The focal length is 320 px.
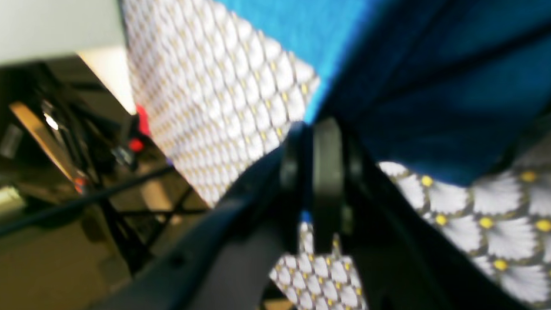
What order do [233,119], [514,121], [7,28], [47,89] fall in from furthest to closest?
[47,89], [7,28], [233,119], [514,121]

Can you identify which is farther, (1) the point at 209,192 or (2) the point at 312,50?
(1) the point at 209,192

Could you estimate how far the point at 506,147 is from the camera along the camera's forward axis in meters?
0.140

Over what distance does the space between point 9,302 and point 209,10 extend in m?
3.775

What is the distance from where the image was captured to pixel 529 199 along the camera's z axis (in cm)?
14.8

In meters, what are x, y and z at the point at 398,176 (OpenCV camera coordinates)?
(0.081, 0.014, 0.199)

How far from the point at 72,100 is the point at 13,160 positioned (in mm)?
334

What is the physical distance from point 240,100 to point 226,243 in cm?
29.1

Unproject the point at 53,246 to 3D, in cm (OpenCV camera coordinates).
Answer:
(-220.1, 91.8, 345.3)

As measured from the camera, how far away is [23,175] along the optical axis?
1020mm

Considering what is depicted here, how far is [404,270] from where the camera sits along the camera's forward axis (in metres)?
0.064

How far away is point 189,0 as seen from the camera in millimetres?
360

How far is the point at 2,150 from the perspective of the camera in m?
0.983

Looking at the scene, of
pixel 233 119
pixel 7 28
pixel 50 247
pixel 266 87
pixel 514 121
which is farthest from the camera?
pixel 50 247

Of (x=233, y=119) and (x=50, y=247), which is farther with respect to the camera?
(x=50, y=247)

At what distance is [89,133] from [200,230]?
83.2 cm

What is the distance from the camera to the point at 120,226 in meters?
1.232

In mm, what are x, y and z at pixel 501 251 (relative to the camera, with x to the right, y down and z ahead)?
(132, 56, 169)

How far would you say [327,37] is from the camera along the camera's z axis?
22.0 centimetres

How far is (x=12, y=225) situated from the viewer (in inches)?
21.07

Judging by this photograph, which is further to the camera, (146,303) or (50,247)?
(50,247)

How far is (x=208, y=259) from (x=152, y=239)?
1325mm

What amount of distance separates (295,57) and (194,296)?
0.741 ft
